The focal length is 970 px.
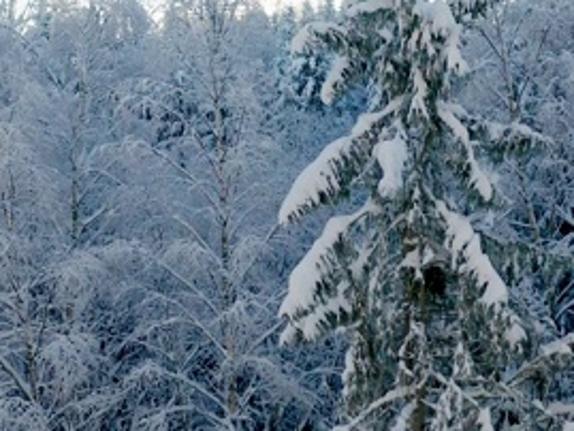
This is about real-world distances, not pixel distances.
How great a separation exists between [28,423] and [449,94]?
970 cm

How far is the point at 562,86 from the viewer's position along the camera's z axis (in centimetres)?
2190

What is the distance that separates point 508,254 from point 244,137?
8677mm

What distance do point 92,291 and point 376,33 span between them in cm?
862

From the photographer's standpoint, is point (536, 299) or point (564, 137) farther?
point (564, 137)

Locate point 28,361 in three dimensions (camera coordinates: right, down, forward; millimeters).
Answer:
(-4729, 2676, 17588)

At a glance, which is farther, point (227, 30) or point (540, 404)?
point (227, 30)

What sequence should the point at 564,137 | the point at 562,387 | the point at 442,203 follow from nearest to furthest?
1. the point at 442,203
2. the point at 562,387
3. the point at 564,137

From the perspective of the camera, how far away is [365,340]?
11.1 metres

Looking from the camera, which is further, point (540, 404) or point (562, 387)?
point (562, 387)

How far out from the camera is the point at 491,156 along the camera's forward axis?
441 inches

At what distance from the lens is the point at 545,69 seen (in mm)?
22425

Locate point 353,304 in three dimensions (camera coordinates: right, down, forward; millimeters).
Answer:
(749, 1005, 10999)

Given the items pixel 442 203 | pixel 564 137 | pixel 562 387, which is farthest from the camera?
pixel 564 137

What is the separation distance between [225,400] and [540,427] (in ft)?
28.0

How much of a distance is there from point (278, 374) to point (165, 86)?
230 inches

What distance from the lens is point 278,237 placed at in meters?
19.9

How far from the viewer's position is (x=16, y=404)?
16620 millimetres

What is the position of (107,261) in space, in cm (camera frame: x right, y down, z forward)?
(-328, 84, 1762)

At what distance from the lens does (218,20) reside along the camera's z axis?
60.7 feet

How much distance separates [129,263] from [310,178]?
859 centimetres

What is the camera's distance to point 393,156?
401 inches

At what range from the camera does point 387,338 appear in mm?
10986
